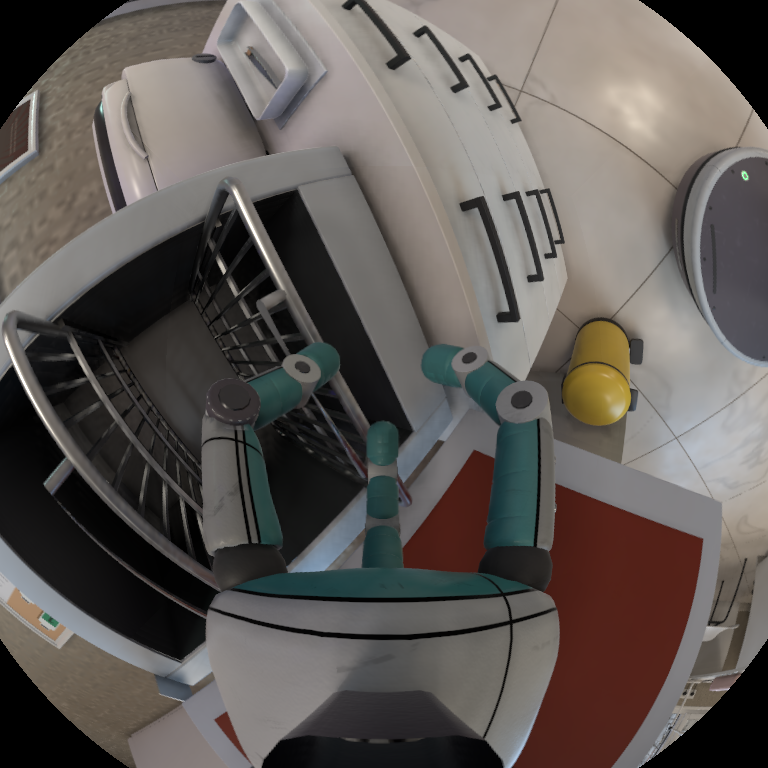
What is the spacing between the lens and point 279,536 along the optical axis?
0.162 feet

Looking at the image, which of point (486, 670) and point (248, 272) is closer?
point (486, 670)

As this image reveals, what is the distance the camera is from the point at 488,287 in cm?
29.5

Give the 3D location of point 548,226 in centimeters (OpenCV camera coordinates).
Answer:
(33.2, -31.8, 42.9)

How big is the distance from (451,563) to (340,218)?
274 mm

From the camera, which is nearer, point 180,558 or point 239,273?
point 180,558

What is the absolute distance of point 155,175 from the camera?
0.14 metres

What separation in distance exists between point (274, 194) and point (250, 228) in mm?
87

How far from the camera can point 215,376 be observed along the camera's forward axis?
1.237ft

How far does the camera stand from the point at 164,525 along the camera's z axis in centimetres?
9.8

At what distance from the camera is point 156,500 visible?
0.31 m

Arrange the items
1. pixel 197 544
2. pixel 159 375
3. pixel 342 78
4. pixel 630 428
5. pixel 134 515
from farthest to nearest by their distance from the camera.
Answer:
1. pixel 630 428
2. pixel 159 375
3. pixel 197 544
4. pixel 342 78
5. pixel 134 515

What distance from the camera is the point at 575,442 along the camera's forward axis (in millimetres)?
671

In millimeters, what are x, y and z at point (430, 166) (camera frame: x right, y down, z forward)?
(46, -217, 215)

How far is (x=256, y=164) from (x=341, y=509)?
10.97 inches

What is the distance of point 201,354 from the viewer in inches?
14.11

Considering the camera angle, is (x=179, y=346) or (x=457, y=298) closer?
(x=457, y=298)

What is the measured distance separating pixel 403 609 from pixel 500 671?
0.02 metres

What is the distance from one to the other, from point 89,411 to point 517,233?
533 mm

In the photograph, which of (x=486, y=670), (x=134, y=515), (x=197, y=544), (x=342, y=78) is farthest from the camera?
(x=197, y=544)

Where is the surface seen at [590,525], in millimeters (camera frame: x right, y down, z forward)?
(161, 110, 154)

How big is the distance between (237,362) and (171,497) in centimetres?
27.6

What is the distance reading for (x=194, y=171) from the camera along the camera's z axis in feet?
0.57
